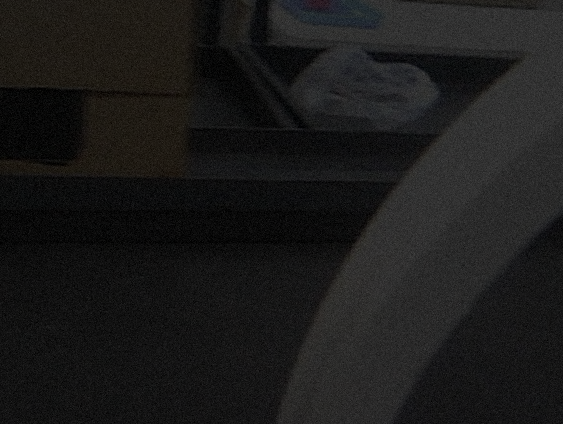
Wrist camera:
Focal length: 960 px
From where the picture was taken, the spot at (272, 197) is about 40.1in away.
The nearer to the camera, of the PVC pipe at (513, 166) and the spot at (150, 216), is the PVC pipe at (513, 166).
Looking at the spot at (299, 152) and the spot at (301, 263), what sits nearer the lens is the spot at (301, 263).
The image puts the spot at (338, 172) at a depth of 50.7in.
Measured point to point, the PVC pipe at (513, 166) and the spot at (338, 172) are 47.2in apart.
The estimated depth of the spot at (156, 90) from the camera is 38.3in.
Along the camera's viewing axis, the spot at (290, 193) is 40.3in out.
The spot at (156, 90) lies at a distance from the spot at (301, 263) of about 9.3in.
